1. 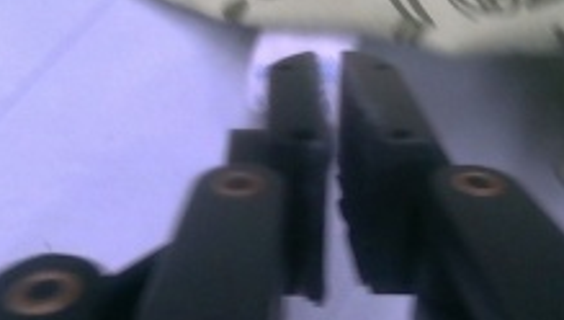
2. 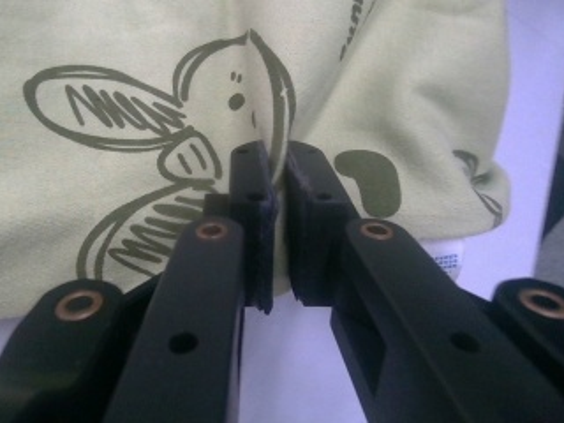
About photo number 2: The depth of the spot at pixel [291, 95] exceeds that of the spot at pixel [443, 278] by 2.5 inches.
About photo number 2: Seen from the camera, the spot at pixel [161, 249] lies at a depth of 4.4 inches.
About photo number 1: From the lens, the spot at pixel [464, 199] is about 2.9 inches away.
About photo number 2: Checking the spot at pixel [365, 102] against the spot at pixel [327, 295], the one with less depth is the spot at pixel [327, 295].
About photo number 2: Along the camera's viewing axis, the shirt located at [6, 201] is 4.0 inches out.
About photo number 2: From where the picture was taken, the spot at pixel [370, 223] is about 3.2 inches away.
